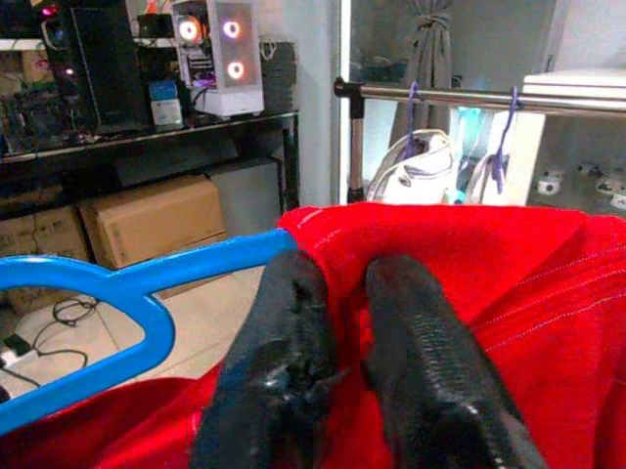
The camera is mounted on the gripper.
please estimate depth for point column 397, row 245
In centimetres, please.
I'd say 9.3 centimetres.
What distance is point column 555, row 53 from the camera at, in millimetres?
I'd say 1060 millimetres.
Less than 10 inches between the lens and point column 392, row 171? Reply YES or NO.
NO
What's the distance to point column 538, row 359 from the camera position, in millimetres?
Around 100 millimetres.
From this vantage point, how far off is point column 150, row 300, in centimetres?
13.7 centimetres or so.
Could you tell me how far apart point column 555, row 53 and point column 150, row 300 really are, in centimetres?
It comes to 127.0 centimetres.
